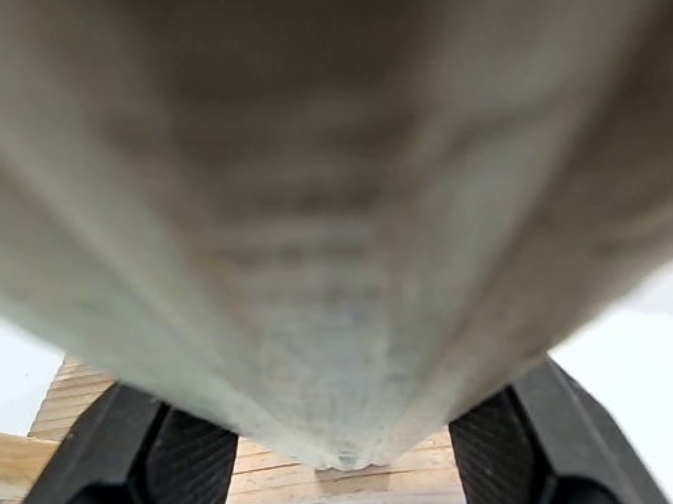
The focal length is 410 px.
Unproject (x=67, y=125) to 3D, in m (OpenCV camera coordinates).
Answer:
(-0.024, -0.011, 0.036)

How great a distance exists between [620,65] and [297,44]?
26 millimetres

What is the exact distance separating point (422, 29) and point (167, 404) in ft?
0.193

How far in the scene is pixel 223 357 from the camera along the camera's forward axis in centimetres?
5.5

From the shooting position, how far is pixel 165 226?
4.2 centimetres

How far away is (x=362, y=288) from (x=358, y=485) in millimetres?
117

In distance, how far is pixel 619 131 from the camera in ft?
0.123

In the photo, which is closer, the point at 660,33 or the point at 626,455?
the point at 660,33

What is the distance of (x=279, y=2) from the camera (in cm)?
3.1

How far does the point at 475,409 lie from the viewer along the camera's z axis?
0.230ft

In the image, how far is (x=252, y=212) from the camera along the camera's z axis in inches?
1.62

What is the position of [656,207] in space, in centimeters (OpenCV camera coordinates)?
(3.3, -0.5, 4.3)

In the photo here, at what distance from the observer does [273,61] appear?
0.110 feet

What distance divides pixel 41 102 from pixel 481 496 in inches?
3.26

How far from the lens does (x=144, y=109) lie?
0.035 m

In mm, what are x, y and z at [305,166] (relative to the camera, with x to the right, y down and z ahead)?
(-3, -8, 38)

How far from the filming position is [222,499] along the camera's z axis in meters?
0.078

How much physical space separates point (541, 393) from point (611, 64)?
0.146 feet
